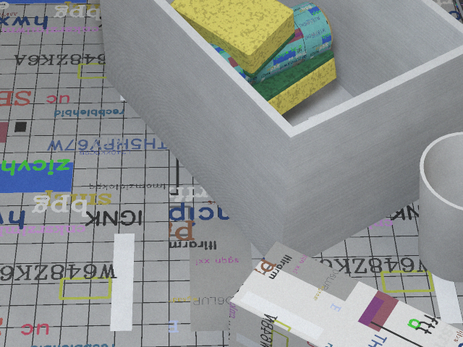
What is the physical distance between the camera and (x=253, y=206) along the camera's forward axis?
94.2 centimetres

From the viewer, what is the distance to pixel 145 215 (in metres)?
0.999

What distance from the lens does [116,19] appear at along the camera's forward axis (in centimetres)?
103.1

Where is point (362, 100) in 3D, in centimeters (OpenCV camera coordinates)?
(10.2, -5.7, 86.0)

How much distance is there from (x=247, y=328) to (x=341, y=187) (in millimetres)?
147

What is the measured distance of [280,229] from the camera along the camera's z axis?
915 millimetres

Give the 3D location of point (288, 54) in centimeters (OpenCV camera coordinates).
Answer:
(5.2, -10.8, 100.4)

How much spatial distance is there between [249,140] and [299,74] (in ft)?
0.469

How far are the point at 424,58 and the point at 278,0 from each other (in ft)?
0.745

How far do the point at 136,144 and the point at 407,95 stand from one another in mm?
292

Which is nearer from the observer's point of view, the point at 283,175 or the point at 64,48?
the point at 283,175

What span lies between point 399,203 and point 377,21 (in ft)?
0.555

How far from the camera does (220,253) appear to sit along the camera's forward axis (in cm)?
97.1

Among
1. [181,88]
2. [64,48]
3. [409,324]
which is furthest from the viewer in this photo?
[64,48]

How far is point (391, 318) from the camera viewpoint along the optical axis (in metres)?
0.842

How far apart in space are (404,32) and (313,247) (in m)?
0.210

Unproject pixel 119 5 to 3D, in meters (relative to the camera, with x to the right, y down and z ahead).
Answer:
(-0.102, -0.154, 1.010)

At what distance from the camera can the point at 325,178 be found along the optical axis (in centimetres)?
89.8

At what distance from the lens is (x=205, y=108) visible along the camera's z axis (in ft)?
3.090

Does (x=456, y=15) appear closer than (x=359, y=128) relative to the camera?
No

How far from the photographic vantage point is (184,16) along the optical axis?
0.984 metres

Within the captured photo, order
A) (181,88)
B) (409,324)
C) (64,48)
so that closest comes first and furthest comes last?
(409,324) < (181,88) < (64,48)

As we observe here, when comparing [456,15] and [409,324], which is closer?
[409,324]
